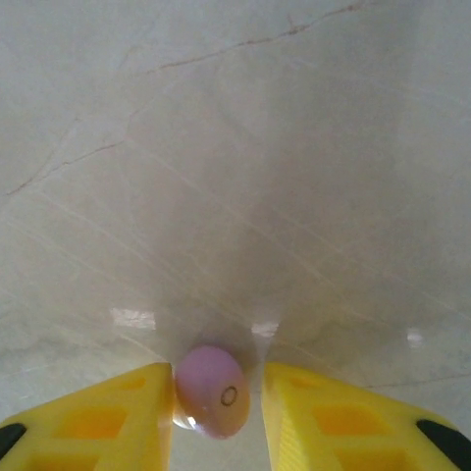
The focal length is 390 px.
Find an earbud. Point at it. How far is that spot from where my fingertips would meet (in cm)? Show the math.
Where the fingertips would meet: pixel (218, 382), depth ≈ 9.3 cm
Earbud: pixel (212, 393), depth ≈ 8.2 cm
Ahead = object depth − fingertip depth = 8.2 − 9.3 = -1.1 cm
Right of the fingertips ≈ -0.1 cm
Down from the fingertips ≈ -0.1 cm
Total distance = √(ahead² + right² + down²) = √((-1.1)² + (-0.1)² + (-0.1)²) = 1.1 cm
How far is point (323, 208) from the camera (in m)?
0.072
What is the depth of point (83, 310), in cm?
9.6
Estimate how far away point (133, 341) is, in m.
0.096
